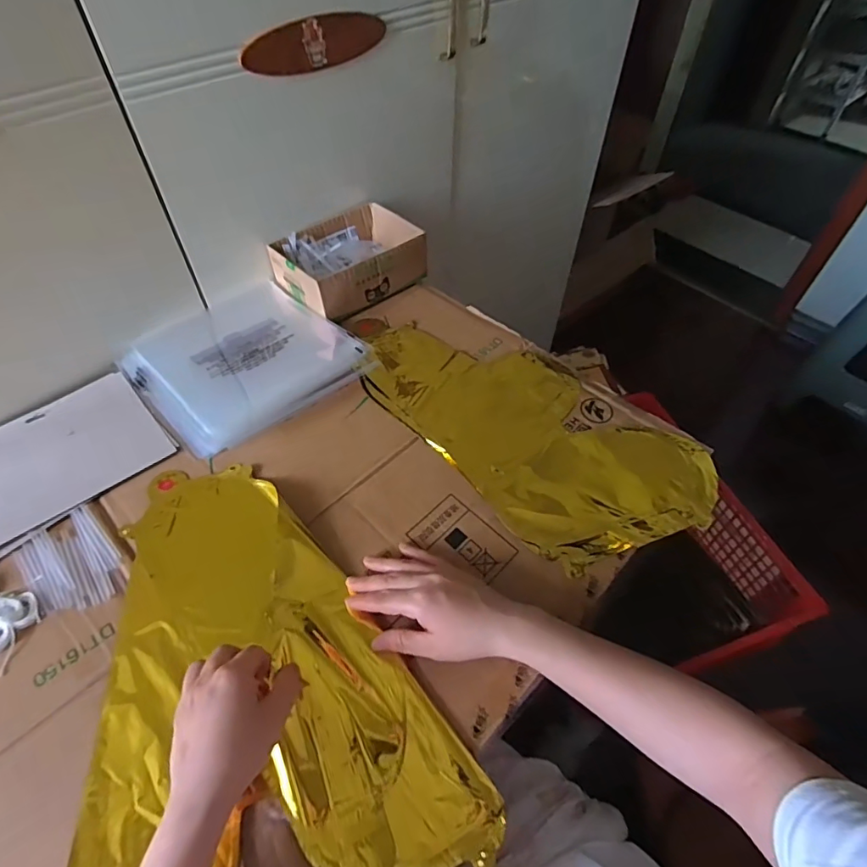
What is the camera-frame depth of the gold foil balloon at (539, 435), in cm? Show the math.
Opposite edges: (374, 337), (705, 527)
Physical size parallel to the image plane ~ 43.6 cm
Size in the image = sqrt((705 - 374)**2 + (527 - 337)**2) = 382 px
Focal length ~ 510 px
Distance from the camera = focal length * physical size / size in the image = 510 * 43.6 / 382 = 58.2 cm
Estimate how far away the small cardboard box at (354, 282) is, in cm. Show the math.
Opposite edges: (284, 291), (423, 231)
Physical size parallel to the image plane ~ 21.7 cm
Size in the image = sqrt((423 - 284)**2 + (291 - 231)**2) = 151 px
Distance from the camera = focal length * physical size / size in the image = 510 * 21.7 / 151 = 73.3 cm
